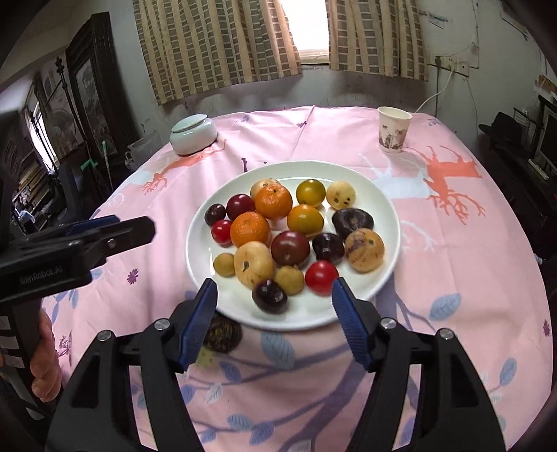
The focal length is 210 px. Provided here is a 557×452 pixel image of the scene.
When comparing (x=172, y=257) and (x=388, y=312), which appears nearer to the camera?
(x=388, y=312)

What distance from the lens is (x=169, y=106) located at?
1.169 m

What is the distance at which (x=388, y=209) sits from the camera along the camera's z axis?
0.769ft

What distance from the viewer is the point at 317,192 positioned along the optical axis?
0.269 metres

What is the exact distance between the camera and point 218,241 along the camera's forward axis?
0.260 meters

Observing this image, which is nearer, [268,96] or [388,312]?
[388,312]

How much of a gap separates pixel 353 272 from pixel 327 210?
100mm

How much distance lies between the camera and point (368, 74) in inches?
31.28

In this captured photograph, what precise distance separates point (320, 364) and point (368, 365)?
123 mm

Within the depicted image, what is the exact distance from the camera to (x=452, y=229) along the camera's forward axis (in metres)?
0.216

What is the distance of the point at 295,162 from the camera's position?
332mm

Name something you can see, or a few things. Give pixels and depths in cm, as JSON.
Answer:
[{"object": "white plate", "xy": [224, 292], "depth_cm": 21.5}, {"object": "dark plum", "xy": [270, 296], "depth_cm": 18.1}, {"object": "paper cup", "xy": [393, 129], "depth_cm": 33.5}, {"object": "pale green lidded jar", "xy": [193, 134], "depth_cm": 50.1}, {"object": "dark rough fruit", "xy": [223, 335], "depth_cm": 17.4}]

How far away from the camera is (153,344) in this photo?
0.201 feet

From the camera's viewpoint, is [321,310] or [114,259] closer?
[321,310]

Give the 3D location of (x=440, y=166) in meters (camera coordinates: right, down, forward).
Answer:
(0.312, -0.115, 0.305)

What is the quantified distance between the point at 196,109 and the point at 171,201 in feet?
3.596

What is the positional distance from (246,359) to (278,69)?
108.5 centimetres

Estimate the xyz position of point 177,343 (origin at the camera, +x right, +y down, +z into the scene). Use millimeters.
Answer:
(-38, 45, 68)
